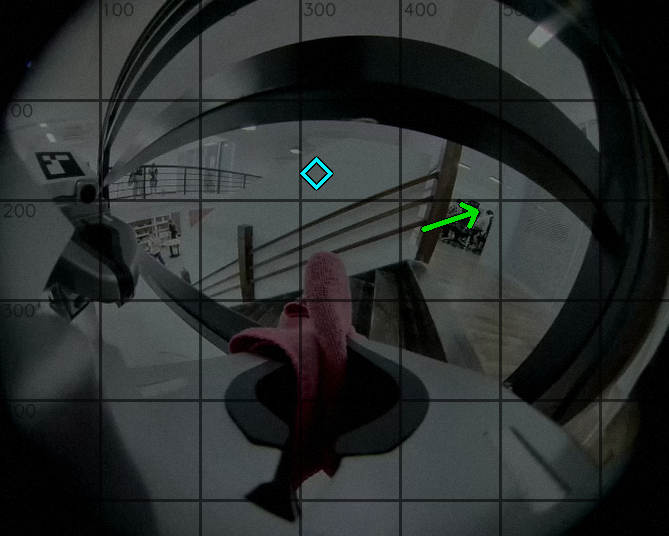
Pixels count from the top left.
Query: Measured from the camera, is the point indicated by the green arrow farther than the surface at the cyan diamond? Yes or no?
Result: yes
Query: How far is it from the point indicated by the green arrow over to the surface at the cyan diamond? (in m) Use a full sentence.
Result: The point indicated by the green arrow and the surface at the cyan diamond are 3.42 m apart.
